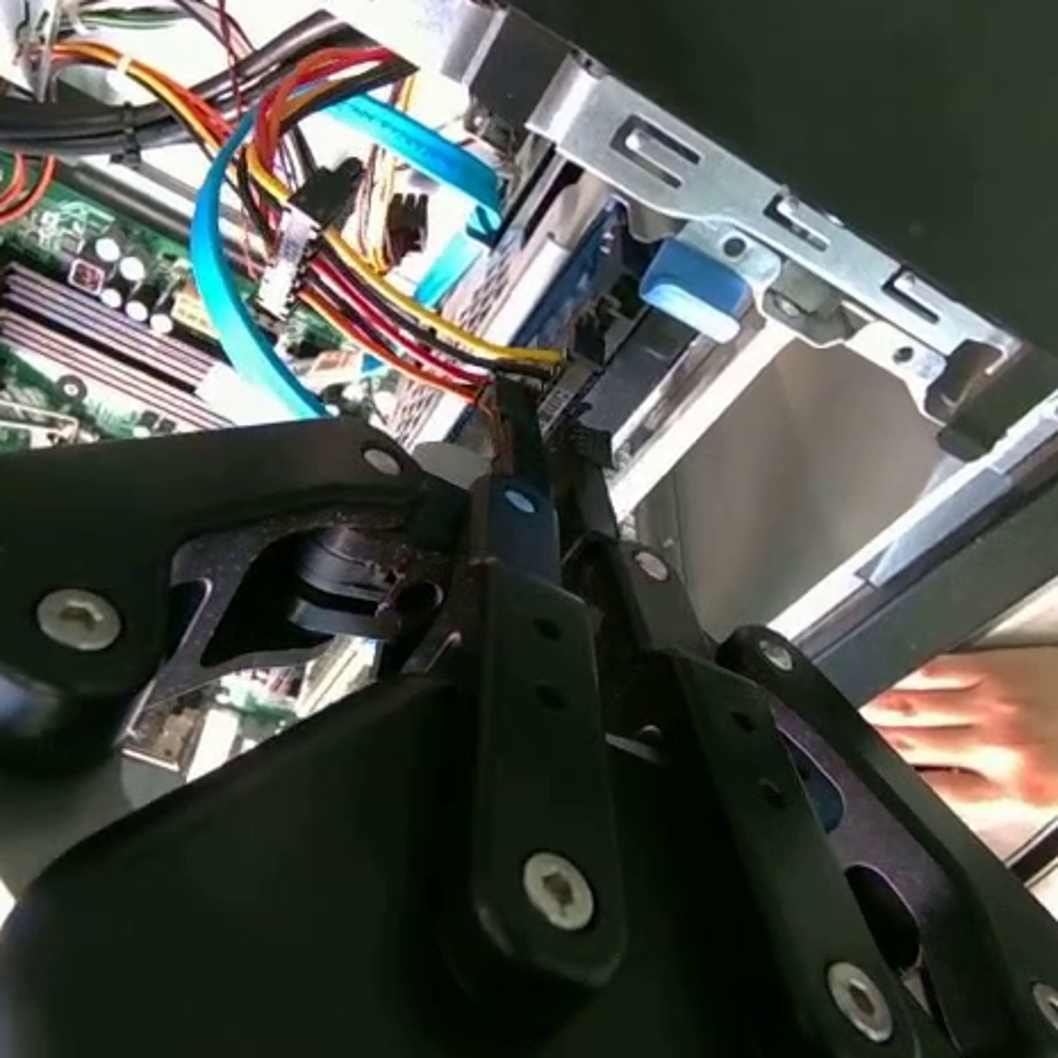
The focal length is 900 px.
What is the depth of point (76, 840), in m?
0.07
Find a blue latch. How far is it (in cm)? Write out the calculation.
Pixel: (688, 285)
Edges: (649, 263), (742, 314)
Span in pixels = √((742 - 649)² + (314 - 263)²) = 106 px
Physical span ≈ 1.7 cm
Distance from the camera = focal length × physical span / span in pixels = 900 × 1.7 / 106 = 14.4 cm
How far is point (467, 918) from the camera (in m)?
0.06
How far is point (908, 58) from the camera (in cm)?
10.8
